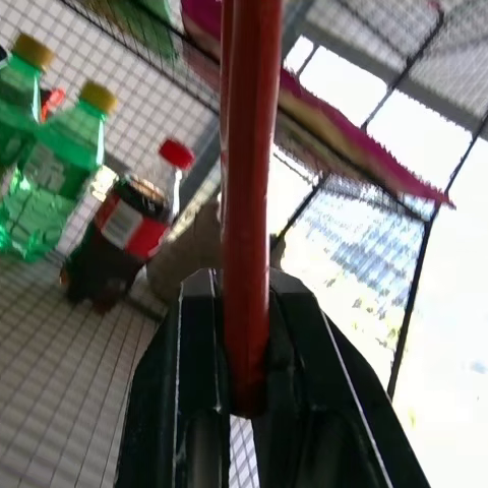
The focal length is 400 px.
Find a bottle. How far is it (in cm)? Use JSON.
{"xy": [64, 162], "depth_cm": 31.0}
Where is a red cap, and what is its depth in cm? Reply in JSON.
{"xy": [179, 157], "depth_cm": 32.0}
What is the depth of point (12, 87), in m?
0.309
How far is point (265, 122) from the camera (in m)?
0.063
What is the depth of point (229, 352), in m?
0.067
